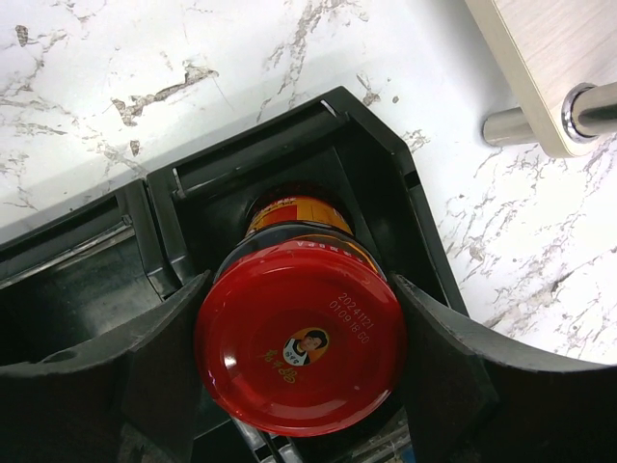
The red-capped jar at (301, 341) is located 0.04 metres from the end effector's fingertips.
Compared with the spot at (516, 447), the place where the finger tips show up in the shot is higher.
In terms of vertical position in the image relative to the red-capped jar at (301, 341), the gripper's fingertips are further up.
